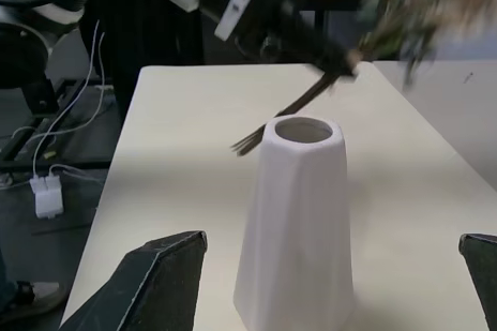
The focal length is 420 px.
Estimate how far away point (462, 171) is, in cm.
46.9
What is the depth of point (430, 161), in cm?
48.3
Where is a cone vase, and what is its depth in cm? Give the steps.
Pixel: (294, 237)
Endpoints: (244, 235), (349, 235)
Apparent size = 349 − 244 = 105 px
True size ≈ 6.0 cm
Depth = focal length × true size ÷ apparent size = 420 × 6.0 ÷ 105 = 24.0 cm
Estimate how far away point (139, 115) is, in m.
0.55
